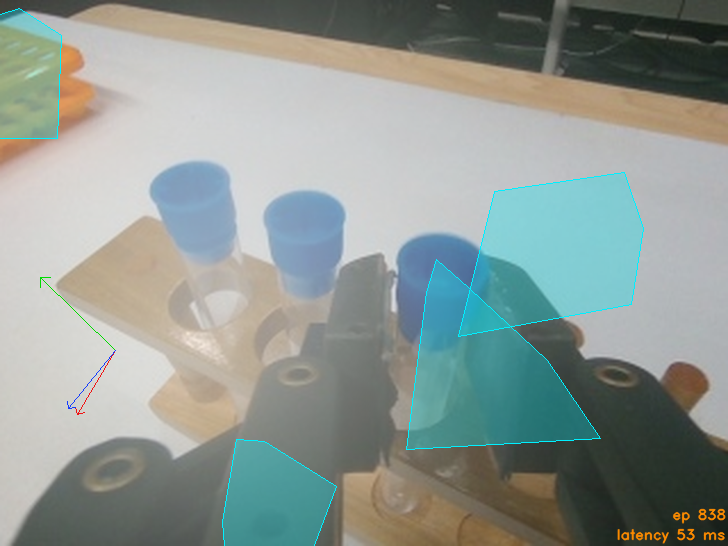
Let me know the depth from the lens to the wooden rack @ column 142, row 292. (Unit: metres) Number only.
0.139
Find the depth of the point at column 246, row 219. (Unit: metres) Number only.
0.292
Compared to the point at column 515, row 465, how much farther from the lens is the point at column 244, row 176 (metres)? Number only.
0.243
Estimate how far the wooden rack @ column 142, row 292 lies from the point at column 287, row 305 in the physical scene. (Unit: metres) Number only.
0.062
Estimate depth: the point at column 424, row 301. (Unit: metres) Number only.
0.075
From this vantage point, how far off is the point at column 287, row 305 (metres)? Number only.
0.097
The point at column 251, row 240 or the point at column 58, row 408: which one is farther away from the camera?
point at column 251, row 240
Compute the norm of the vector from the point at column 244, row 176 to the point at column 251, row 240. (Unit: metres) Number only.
0.063
